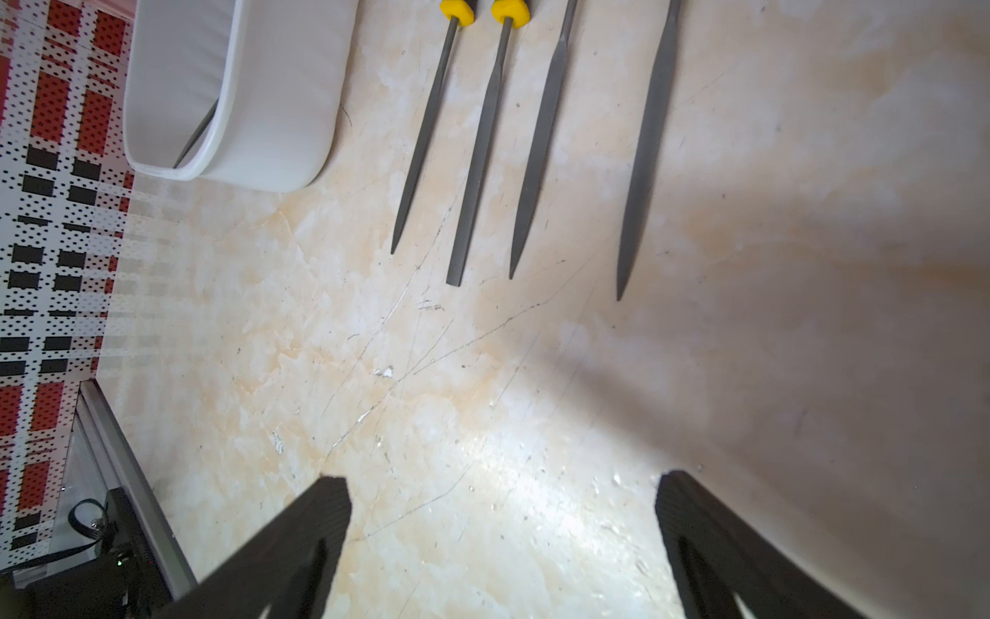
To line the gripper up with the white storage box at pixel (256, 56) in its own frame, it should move 12.0 cm to the left and 11.3 cm up.
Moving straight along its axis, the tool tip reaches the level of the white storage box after 13.7 cm.
